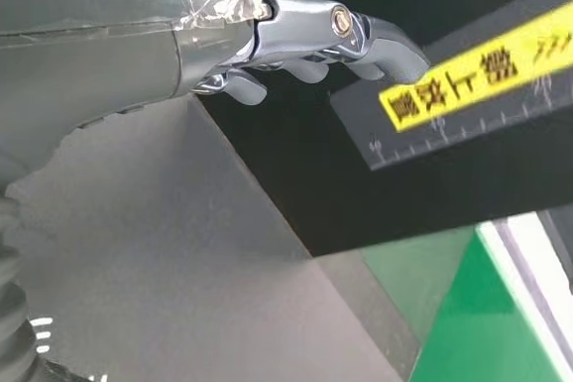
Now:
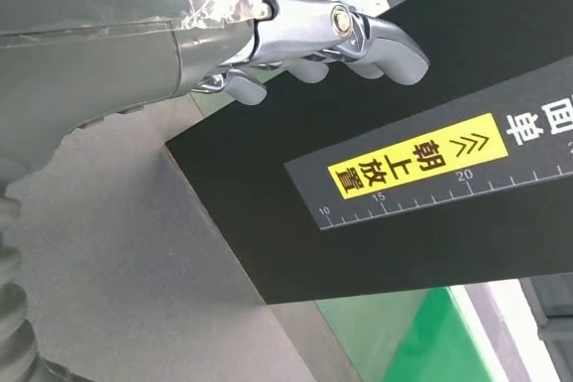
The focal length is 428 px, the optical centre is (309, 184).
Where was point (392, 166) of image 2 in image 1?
[453, 84]
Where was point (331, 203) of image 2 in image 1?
[383, 137]
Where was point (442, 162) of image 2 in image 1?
[514, 71]
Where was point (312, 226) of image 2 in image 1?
[361, 165]
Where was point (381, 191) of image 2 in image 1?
[440, 115]
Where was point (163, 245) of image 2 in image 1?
[202, 198]
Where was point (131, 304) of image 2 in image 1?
[176, 259]
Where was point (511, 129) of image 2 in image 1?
out of view
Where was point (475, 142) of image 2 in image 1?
[556, 39]
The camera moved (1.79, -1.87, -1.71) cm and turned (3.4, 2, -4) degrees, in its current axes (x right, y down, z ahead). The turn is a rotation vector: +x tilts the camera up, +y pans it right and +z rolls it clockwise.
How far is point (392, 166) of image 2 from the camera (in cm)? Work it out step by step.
Match in image 1: (453, 84)
Lens distortion: small
With the camera's turn undone = (453, 84) rotated by (-3.4, -2, 4) degrees = (441, 121)
Parallax in x = 441 − 392 = 49 px
Pixels from centre = 441 − 309 = 132 px
Depth = (focal length × move right − pixels from centre × move ahead) ÷ parallax = (428 × 1.79 − 132 × (-1.71)) ÷ 49 = (766.12 − (-225.72)) ÷ 49 = 991.84 ÷ 49 = 20.2 cm
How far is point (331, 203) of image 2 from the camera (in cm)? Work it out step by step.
Match in image 1: (383, 137)
Lens distortion: small
With the camera's turn undone = (383, 137) rotated by (-3.4, -2, 4) degrees = (370, 167)
Parallax in x = 370 − 331 = 39 px
Pixels from centre = 370 − 309 = 61 px
Depth = (focal length × move right − pixels from centre × move ahead) ÷ parallax = (428 × 1.79 − 61 × (-1.71)) ÷ 39 = (766.12 − (-104.31)) ÷ 39 = 870.43 ÷ 39 = 22.3 cm
